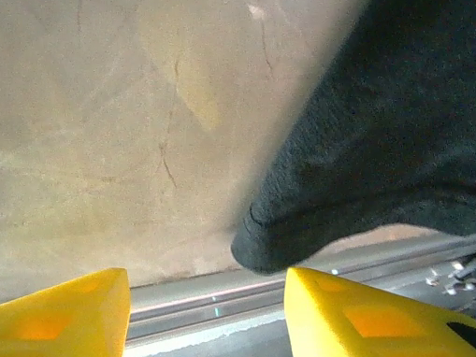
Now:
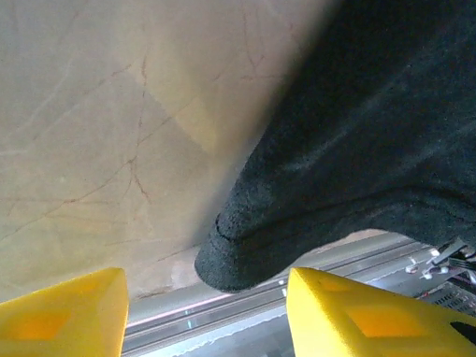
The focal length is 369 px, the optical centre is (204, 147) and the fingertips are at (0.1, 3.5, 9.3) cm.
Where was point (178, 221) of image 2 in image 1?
[200, 206]
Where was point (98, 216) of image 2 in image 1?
[130, 195]
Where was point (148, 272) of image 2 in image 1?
[170, 254]
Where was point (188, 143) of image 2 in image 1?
[212, 133]
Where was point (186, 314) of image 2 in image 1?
[214, 301]
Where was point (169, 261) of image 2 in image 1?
[191, 245]
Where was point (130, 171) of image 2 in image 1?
[160, 155]
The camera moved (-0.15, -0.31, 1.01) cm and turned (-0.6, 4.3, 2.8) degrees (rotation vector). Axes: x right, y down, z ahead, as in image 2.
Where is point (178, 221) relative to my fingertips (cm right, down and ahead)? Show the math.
Same point in image 1: (200, 206)
Lens distortion: small
Without the rotation = (200, 206) rotated by (0.6, -4.3, -2.8) degrees = (175, 203)
Parallax in y = 203 - 221 = -18 px
Pixels from centre = 203 - 147 = 56 px
Depth = (focal length * move down - pixels from centre * move ahead) / parallax = (369 * (-0.31) - 56 * 1.01) / (-18) = (-114.39 - 56.56) / (-18) = -170.95 / (-18) = 9.5 cm
Right of the camera = (x - centre x) * depth / focal length = (178 - 204) * 9.5 / 369 = -0.7 cm
Down from the camera = (y - centre y) * depth / focal length = (221 - 147) * 9.5 / 369 = 1.9 cm
Offset = (right, down, depth) - fingertips = (-0.7, 1.9, 9.5) - (0.1, 3.5, 9.3) = (-0.8, -1.6, 0.2) cm
Between the fingers? maybe
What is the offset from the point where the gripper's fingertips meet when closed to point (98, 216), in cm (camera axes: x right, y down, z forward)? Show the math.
Same point in image 1: (130, 195)
Lens distortion: small
Without the rotation = (130, 195) rotated by (0.6, -4.3, -2.8) degrees = (103, 196)
Parallax in y = 196 - 216 = -20 px
Pixels from centre = 196 - 147 = 49 px
Depth = (focal length * move down - pixels from centre * move ahead) / parallax = (369 * (-0.31) - 49 * 1.01) / (-20) = (-114.39 - 49.49) / (-20) = -163.88 / (-20) = 8.2 cm
Right of the camera = (x - centre x) * depth / focal length = (98 - 204) * 8.2 / 369 = -2.4 cm
Down from the camera = (y - centre y) * depth / focal length = (216 - 147) * 8.2 / 369 = 1.5 cm
Offset = (right, down, depth) - fingertips = (-2.4, 1.5, 8.2) - (0.1, 3.5, 9.3) = (-2.5, -2.0, -1.1) cm
Between the fingers? no
